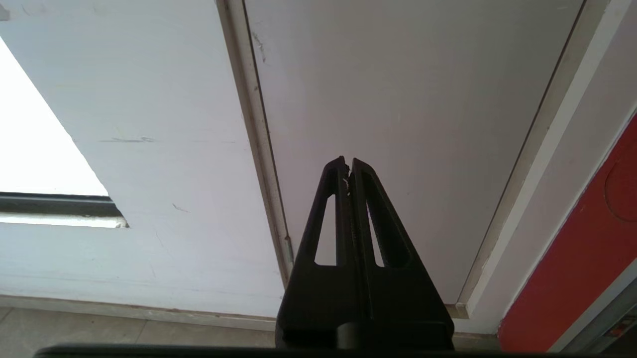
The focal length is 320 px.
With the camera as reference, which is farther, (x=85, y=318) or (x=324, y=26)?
(x=85, y=318)

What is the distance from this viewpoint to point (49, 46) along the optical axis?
0.561 m

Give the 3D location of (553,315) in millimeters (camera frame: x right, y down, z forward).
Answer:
(504, 288, 684)

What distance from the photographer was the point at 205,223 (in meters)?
0.820

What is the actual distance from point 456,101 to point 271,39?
13.43 inches

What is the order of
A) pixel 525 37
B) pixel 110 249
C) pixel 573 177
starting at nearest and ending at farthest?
pixel 525 37, pixel 573 177, pixel 110 249

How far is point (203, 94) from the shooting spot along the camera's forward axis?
1.934 ft

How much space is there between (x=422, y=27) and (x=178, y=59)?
40.7 centimetres

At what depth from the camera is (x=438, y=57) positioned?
53.4 centimetres

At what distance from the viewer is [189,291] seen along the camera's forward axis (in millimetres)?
1050

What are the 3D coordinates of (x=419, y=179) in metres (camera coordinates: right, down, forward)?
(0.218, -0.006, 0.697)

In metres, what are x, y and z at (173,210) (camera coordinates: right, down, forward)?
(-0.359, 0.071, 0.799)

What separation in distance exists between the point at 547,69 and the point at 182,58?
606 mm

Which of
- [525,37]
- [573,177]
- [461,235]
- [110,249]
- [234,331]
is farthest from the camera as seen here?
[234,331]

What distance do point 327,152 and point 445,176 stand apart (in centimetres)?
25.5

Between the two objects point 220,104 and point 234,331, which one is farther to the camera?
point 234,331

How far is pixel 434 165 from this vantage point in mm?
670

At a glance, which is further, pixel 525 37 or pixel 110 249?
pixel 110 249

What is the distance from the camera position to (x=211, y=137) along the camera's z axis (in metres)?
0.649

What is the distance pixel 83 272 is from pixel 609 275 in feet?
4.508

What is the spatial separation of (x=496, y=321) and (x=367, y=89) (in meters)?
0.807

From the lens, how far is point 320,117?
0.632 metres

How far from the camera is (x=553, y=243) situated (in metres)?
0.698
